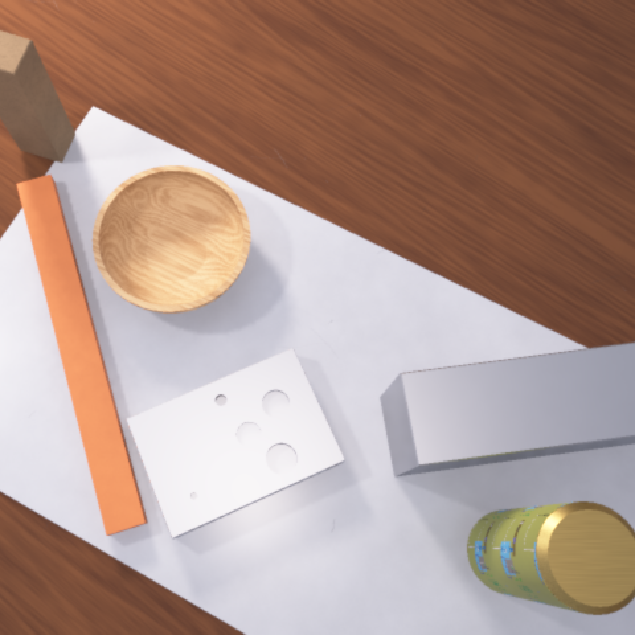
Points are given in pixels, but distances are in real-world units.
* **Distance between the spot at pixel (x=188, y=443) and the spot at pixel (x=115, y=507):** 2.5 in
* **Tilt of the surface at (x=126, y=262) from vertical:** 58°
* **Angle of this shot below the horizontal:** 73°
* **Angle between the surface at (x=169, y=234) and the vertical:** 90°
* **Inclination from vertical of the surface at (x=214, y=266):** 63°
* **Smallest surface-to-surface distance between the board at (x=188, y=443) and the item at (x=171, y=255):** 2.0 in
